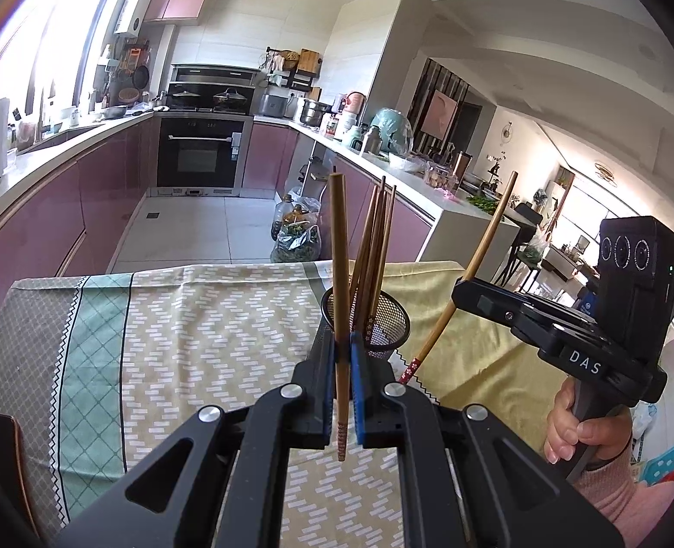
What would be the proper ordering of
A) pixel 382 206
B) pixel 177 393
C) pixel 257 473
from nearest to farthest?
pixel 257 473
pixel 177 393
pixel 382 206

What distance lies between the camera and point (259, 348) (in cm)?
29.4

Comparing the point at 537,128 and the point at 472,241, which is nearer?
the point at 472,241

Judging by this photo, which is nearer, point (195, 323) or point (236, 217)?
point (195, 323)

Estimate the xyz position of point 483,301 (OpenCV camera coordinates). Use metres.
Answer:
(0.088, 0.017, 0.143)

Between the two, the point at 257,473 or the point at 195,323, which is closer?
the point at 257,473

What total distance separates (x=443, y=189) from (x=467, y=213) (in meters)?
0.225

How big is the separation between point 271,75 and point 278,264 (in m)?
2.666

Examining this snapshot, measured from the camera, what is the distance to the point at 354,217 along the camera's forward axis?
48.43 inches

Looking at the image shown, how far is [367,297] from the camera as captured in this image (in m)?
0.271

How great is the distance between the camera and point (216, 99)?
179.7 centimetres

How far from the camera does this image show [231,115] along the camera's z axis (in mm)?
1840

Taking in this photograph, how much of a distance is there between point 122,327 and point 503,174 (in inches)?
225.28

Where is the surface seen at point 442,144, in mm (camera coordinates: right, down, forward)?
(1578, -1944, 3427)

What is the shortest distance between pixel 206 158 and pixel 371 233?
7.545ft

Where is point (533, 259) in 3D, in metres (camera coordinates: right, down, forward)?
(1.825, -0.130, 1.984)

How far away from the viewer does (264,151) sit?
7.155 feet

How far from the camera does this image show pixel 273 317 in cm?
33.8

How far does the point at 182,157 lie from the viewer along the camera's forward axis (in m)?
1.881

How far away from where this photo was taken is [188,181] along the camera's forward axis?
204.4 cm

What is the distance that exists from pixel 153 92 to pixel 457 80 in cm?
400.6

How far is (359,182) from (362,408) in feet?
3.904

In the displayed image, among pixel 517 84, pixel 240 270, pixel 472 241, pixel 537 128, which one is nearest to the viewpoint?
pixel 240 270
